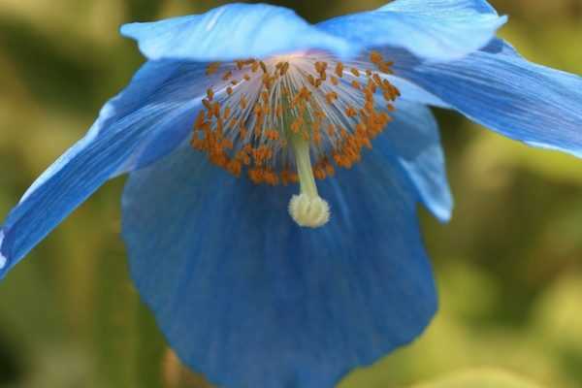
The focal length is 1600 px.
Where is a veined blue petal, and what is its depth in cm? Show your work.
Location: (418, 154)
Endpoints: (397, 101), (446, 220)
Size in pixels = √((446 − 397)² + (220 − 101)²) = 129 px
Actual size ≈ 1.9 cm
Distance = focal length × actual size / size in pixels = 1600 × 1.9 / 129 = 23.6 cm
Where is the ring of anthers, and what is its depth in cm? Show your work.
Location: (294, 121)
Endpoints: (191, 139), (393, 106)
Size in pixels = √((393 − 191)² + (139 − 106)²) = 205 px
Actual size ≈ 2.9 cm
Distance = focal length × actual size / size in pixels = 1600 × 2.9 / 205 = 22.6 cm
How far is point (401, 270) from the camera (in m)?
0.232
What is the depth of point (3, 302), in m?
0.303
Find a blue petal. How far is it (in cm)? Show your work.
Location: (277, 272)
Endpoints: (126, 242), (435, 298)
Size in pixels = √((435 − 126)² + (298 − 242)²) = 314 px
Actual size ≈ 4.5 cm
Distance = focal length × actual size / size in pixels = 1600 × 4.5 / 314 = 22.9 cm
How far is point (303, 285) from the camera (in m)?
0.232
